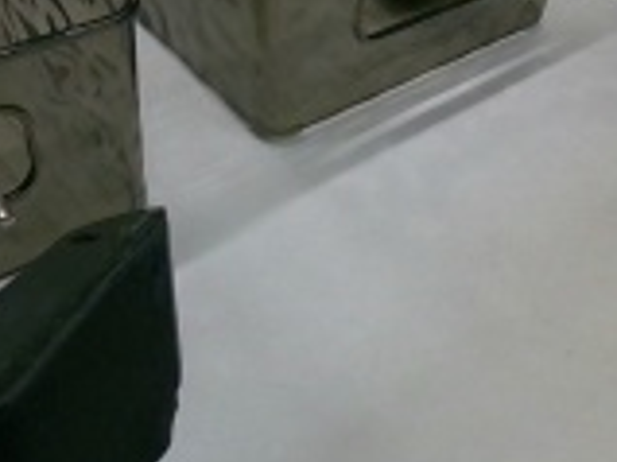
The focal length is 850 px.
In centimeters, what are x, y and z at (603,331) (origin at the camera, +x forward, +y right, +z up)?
(25.3, 9.2, -3.1)

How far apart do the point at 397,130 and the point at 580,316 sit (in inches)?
3.83

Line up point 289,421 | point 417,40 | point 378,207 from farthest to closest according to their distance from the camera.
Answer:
point 417,40
point 378,207
point 289,421

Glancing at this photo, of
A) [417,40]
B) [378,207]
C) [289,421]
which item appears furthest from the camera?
[417,40]

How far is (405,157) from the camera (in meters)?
0.298

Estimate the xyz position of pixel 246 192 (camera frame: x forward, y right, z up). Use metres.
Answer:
(0.284, -0.019, 0.013)

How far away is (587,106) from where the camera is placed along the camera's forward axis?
0.324 meters

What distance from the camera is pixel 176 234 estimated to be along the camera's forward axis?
270mm

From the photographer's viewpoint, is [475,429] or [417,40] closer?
[475,429]

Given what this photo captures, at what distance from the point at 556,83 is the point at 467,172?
7.1 centimetres

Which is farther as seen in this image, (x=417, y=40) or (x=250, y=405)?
(x=417, y=40)

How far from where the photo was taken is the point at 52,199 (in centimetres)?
24.3

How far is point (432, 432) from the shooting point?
0.229m

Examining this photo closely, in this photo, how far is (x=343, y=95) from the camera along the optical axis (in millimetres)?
303

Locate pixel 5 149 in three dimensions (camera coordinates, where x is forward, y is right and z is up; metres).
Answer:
(0.223, -0.074, 0.021)

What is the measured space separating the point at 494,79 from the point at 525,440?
15.9 centimetres

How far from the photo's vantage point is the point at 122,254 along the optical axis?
88 mm

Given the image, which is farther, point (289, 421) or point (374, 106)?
point (374, 106)

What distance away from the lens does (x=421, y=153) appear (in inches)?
11.85

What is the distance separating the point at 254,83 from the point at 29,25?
0.254 feet

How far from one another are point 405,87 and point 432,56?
1.7cm

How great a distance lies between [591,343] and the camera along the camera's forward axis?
0.819 feet

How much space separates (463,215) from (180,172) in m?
0.095
